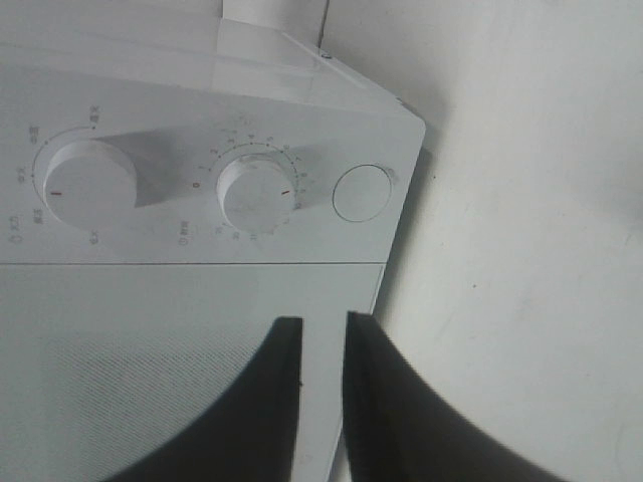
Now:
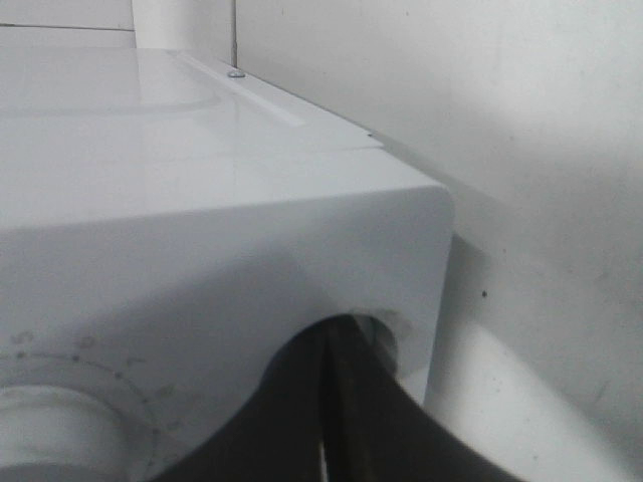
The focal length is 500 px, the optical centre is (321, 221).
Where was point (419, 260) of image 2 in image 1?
[407, 150]
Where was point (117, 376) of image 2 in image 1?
[292, 163]
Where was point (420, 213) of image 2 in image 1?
[411, 129]
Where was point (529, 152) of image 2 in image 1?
[462, 114]
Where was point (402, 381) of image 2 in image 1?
[391, 204]
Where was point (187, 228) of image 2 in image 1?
[327, 114]
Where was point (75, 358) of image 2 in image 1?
[281, 151]
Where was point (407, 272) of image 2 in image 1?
[401, 153]
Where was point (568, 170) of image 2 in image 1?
[472, 121]
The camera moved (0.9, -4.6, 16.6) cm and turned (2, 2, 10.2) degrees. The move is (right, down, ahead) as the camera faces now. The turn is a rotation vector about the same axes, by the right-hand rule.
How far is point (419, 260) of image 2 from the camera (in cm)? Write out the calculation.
Same point in image 1: (407, 150)
Lens distortion: small
With the camera's turn undone = (407, 150) rotated by (-2, -2, -10.2) degrees = (377, 156)
Disparity in y = 156 - 260 = -104 px
Pixels from centre = 156 - 221 = -65 px
Depth = (focal length * move down - pixels from centre * move ahead) / disparity = (500 * (-4.6) - (-65) * 16.6) / (-104) = (-2300 - (-1079)) / (-104) = -1221 / (-104) = 11.7 cm
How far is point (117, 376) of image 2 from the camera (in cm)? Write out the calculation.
Same point in image 1: (292, 163)
Lens distortion: small
With the camera's turn undone = (292, 163) rotated by (-2, -2, -10.2) degrees = (266, 188)
Disparity in y = 188 - 376 = -188 px
Pixels from centre = 188 - 221 = -33 px
Depth = (focal length * move down - pixels from centre * move ahead) / disparity = (500 * (-4.6) - (-33) * 16.6) / (-188) = (-2300 - (-547.8)) / (-188) = -1752.2 / (-188) = 9.3 cm
